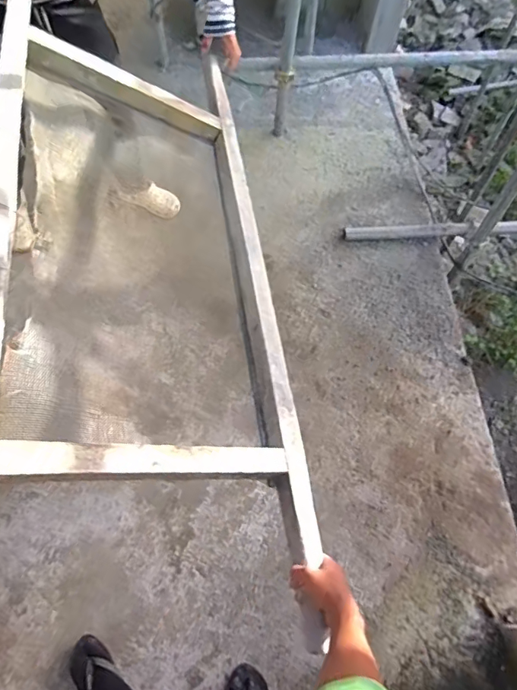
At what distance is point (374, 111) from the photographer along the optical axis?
7.303ft

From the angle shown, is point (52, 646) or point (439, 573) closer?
point (52, 646)

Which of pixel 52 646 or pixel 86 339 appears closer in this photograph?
pixel 52 646

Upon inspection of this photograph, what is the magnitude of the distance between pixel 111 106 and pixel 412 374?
1.231 meters

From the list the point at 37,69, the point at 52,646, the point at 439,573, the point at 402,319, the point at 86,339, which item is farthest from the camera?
the point at 402,319

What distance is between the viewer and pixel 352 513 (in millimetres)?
1395

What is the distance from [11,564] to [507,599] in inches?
55.46

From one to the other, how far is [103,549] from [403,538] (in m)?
0.885

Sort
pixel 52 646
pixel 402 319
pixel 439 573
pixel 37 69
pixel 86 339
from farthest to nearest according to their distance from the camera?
pixel 402 319 → pixel 86 339 → pixel 439 573 → pixel 52 646 → pixel 37 69

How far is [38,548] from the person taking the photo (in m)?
1.302

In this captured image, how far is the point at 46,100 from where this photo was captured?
891mm

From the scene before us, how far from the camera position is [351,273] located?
1821mm

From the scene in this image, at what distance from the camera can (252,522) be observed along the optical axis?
4.450ft

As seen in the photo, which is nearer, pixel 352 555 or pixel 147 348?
pixel 352 555

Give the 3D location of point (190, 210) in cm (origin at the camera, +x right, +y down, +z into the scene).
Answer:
(-28.4, -55.2, 189.3)

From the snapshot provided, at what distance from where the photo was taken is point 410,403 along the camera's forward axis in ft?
5.189

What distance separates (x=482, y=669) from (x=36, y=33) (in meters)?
1.832

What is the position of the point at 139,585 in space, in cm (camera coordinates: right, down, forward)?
(-33.6, 67.5, 126.1)

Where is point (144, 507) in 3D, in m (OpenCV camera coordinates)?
(-0.343, 0.486, 1.352)

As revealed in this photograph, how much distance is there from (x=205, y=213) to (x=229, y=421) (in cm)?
87.9

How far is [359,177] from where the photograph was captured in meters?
2.051

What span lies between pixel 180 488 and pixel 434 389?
35.86 inches

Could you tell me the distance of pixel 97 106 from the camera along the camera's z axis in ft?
3.282
